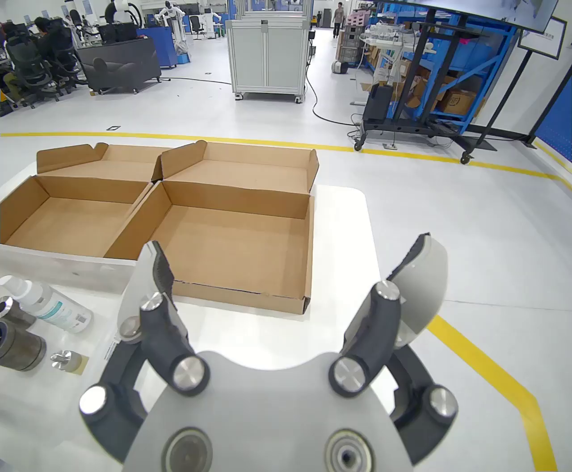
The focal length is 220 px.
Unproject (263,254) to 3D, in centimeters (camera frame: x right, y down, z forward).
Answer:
(-2.7, 5.3, 40.7)

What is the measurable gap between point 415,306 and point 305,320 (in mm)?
272

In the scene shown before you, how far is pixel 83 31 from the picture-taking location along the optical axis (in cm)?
265.5

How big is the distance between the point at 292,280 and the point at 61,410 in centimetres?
36.4

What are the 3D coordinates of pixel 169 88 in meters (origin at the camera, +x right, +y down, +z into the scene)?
(-1.460, -1.870, 2.841)

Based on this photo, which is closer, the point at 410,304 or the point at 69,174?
the point at 410,304

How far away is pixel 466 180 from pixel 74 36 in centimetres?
496.0

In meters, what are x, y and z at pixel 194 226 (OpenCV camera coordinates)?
(-0.175, 0.002, 0.450)

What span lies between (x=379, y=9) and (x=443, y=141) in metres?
2.361

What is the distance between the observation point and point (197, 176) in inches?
18.81

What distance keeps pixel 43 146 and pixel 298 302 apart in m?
2.849

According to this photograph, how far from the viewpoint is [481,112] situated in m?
1.890

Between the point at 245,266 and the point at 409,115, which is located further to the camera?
the point at 409,115

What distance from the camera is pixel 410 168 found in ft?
5.242

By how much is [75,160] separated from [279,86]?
2.332m

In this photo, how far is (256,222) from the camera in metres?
0.459

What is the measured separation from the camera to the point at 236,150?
2.028ft

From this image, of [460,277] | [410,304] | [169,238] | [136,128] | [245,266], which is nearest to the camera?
[410,304]

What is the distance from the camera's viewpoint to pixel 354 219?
18.39 inches

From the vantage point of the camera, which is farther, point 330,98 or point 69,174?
point 330,98

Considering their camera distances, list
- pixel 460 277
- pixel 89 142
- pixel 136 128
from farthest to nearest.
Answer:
pixel 136 128 → pixel 89 142 → pixel 460 277

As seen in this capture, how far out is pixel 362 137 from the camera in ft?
5.545

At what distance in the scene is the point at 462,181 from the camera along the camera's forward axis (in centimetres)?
149.2
